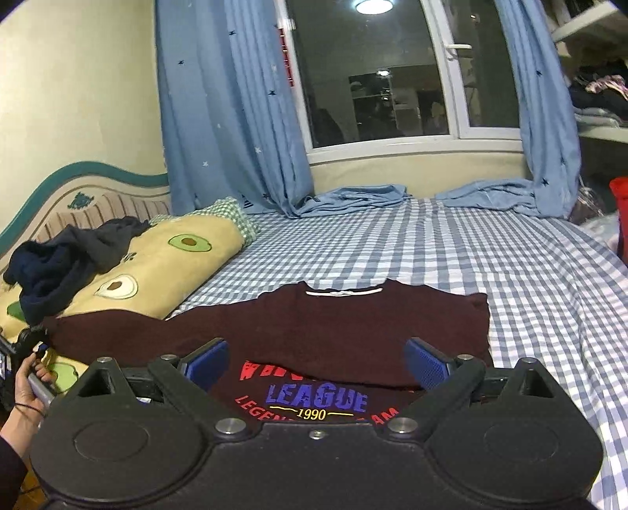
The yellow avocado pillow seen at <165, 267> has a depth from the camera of 30 inches.
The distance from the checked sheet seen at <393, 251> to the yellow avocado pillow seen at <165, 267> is 26 inches.
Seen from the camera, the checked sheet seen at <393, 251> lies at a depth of 34 inches.
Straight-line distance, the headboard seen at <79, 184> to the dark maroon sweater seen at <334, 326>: 56 inches.
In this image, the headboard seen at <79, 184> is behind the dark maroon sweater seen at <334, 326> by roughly 21 inches.
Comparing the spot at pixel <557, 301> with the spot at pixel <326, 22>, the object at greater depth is the spot at pixel <326, 22>.
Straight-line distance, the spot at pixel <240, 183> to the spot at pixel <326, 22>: 44 inches.
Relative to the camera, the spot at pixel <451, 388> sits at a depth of 3 inches.
